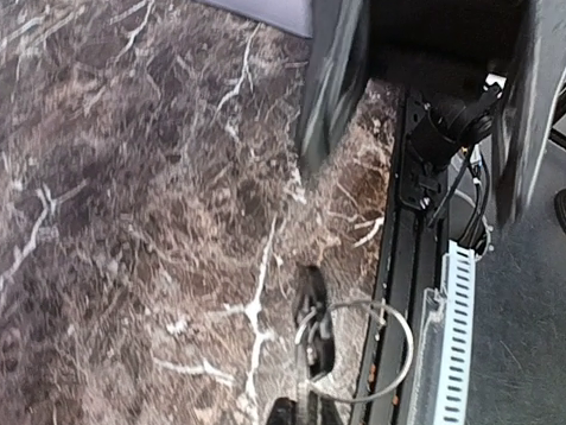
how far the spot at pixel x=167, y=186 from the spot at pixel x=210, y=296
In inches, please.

Estimated: 4.7in.

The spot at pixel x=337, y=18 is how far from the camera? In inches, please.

I'd estimate 4.2in.

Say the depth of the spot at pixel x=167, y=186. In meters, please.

Maybe 0.399m.

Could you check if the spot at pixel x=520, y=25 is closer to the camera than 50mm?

no

